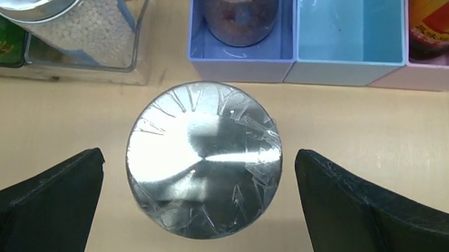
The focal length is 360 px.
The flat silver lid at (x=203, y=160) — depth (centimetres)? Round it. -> 15 centimeters
